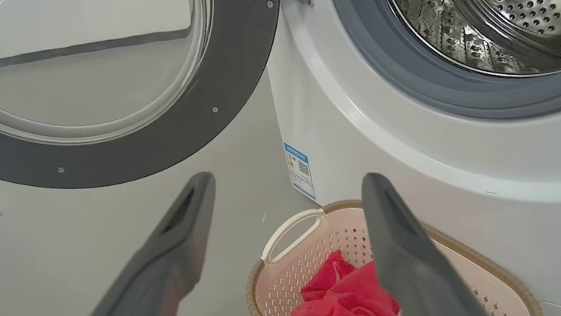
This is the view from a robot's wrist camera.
### Say the depth of the spot at pixel (92, 128).
43.4 cm.

### So how far is the spot at pixel (553, 33) from the spot at pixel (41, 149)?
78.0 cm.

### How far would I have to move to get from the spot at pixel (92, 128) to the spot at pixel (319, 235) in a straight line?
33.9 cm.

### What's the distance from my viewpoint to the spot at pixel (553, 33)?
60.4 cm.

### So how far is the spot at pixel (543, 59) from the spot at pixel (507, 216)?
38.2 cm.

### How far back from the lens is the spot at pixel (214, 74)?
47.3 cm.

### Is the spot at pixel (543, 59) set back farther from the camera than the spot at pixel (507, 216)? Write 1 for yes and 0 for no.
1

### Need depth of the spot at pixel (41, 149) from the camera.
44.0 cm.

